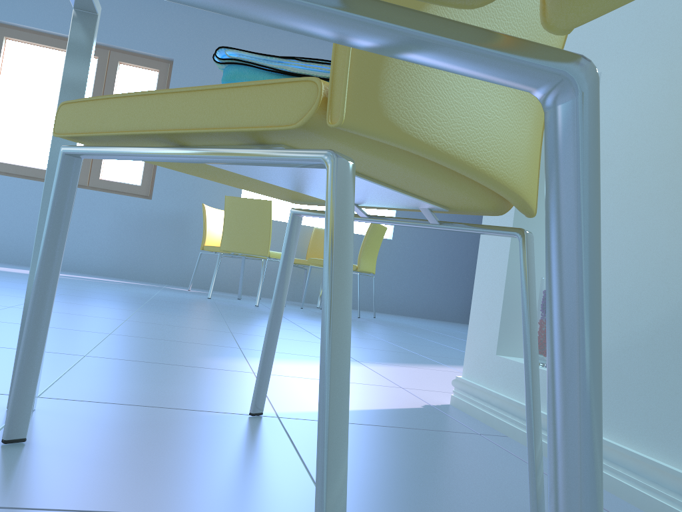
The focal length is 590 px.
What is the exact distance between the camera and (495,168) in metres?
0.54

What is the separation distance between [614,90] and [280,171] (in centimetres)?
60

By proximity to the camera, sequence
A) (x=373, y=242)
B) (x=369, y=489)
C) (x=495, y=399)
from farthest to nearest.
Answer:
(x=373, y=242)
(x=495, y=399)
(x=369, y=489)

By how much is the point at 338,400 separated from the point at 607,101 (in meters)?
0.77

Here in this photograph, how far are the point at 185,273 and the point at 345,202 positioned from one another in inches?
197

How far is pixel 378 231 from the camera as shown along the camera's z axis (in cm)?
433

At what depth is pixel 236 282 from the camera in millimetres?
5322

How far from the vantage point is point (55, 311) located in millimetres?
1945

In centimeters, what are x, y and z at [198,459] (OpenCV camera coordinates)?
(-16, 23, 68)

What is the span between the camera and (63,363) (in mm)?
1124

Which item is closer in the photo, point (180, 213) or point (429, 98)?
point (429, 98)

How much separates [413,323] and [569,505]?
14.3 feet

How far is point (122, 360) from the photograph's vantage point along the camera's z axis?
124 centimetres

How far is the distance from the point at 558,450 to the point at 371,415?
0.86 meters

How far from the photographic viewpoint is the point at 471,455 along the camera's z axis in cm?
87

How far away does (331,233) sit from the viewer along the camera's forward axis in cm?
39

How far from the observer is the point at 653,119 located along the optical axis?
32.5 inches

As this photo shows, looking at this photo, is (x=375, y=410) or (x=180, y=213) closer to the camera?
(x=375, y=410)

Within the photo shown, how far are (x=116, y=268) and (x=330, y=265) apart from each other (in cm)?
506

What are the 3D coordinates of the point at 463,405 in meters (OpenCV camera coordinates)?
(0.25, 0.30, 1.21)

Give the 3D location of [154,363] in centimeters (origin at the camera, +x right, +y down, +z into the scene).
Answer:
(-40, 23, 126)

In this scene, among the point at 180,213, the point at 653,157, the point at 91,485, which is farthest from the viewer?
the point at 180,213

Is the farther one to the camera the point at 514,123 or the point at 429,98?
the point at 514,123
